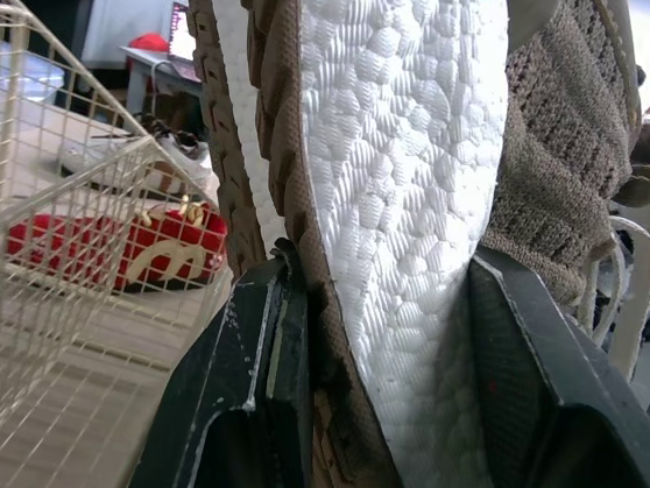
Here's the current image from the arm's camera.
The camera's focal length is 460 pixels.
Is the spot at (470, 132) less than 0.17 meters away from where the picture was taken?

yep

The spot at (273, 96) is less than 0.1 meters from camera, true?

yep

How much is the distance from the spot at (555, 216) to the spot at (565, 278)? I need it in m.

0.016

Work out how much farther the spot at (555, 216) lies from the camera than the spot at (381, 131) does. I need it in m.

0.029

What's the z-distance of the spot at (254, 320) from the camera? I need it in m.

0.066

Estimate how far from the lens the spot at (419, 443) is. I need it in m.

0.072

